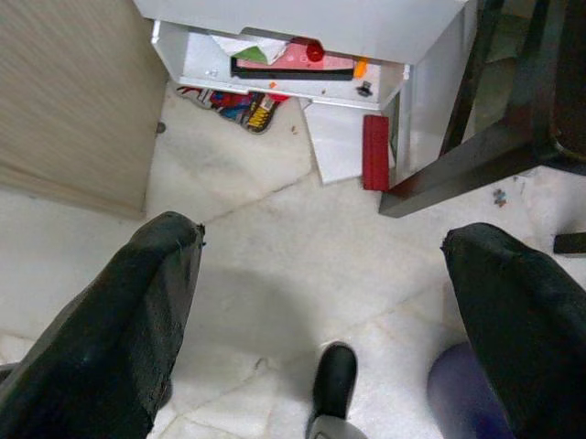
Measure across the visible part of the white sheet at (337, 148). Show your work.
Real span ~ 14.0 cm
Endpoints: (334, 181), (342, 106)
Span in pixels = sqrt((342 - 334)**2 + (181 - 106)**2) = 75 px
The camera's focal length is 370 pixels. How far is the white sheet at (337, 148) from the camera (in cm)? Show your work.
Depth = focal length * real span / span in pixels = 370 * 14.0 / 75 = 69.1 cm
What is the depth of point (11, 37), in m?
0.295
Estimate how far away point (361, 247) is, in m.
0.679
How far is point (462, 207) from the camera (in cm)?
69.6
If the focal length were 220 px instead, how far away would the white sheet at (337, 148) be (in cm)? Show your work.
Depth = focal length * real span / span in pixels = 220 * 14.0 / 75 = 41.1 cm
